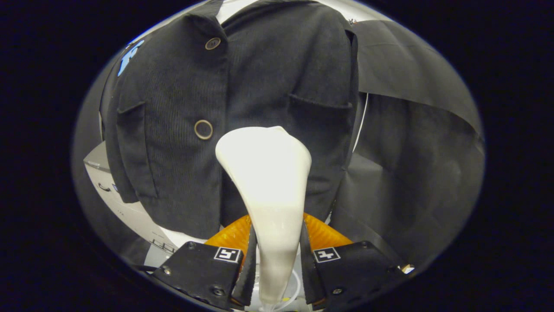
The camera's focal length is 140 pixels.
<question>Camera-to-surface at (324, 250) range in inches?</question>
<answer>2.6 inches</answer>
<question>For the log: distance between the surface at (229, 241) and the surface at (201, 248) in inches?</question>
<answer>1.1 inches</answer>
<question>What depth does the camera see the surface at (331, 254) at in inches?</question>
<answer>2.4 inches</answer>
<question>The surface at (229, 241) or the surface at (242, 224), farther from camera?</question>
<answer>the surface at (242, 224)</answer>
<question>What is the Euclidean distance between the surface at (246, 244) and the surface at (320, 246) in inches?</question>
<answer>2.1 inches</answer>
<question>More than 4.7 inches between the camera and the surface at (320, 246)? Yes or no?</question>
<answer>no</answer>
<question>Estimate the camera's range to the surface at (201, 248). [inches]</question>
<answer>2.3 inches</answer>
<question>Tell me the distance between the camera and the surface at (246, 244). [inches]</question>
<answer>3.2 inches</answer>
